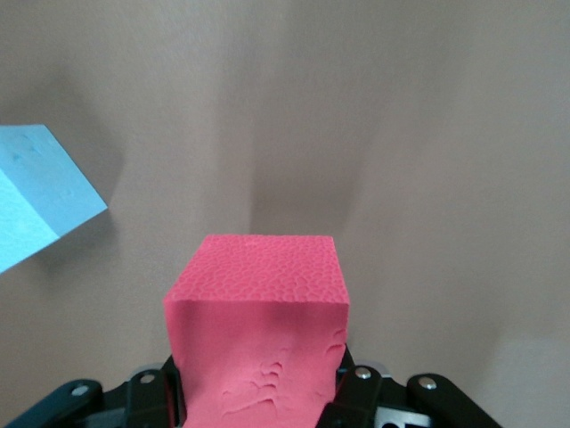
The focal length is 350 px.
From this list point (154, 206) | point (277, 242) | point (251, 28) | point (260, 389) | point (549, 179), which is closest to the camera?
point (260, 389)

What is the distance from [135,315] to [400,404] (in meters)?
0.197

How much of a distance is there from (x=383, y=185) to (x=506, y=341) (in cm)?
17.5

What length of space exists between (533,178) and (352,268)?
5.66 inches

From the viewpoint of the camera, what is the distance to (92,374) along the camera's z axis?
0.252m

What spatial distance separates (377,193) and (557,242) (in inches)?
5.93

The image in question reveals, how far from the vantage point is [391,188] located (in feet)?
0.767

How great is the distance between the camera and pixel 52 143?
19.8 cm

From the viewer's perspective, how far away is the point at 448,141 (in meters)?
0.229

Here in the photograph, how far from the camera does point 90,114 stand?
20.3 centimetres

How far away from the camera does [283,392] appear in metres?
0.120

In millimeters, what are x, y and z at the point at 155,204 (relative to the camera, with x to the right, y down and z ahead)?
(-85, -7, 222)

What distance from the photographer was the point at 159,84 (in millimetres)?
203

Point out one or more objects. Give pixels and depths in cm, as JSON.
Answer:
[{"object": "red block", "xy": [256, 334], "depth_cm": 11.4}]

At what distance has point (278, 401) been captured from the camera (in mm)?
121

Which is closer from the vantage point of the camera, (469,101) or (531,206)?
(469,101)

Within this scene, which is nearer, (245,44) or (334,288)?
(334,288)

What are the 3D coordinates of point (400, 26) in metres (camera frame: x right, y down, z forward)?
(0.069, -0.114, 0.207)
